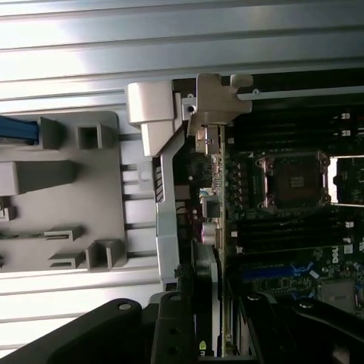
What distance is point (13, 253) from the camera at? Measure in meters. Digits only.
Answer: 0.41
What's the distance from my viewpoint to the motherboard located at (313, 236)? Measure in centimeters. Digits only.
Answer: 37
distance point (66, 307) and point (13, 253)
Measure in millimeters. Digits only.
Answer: 102
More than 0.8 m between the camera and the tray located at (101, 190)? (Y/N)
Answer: N
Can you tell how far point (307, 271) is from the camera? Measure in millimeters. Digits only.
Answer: 385
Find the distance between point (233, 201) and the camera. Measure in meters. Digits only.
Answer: 0.38
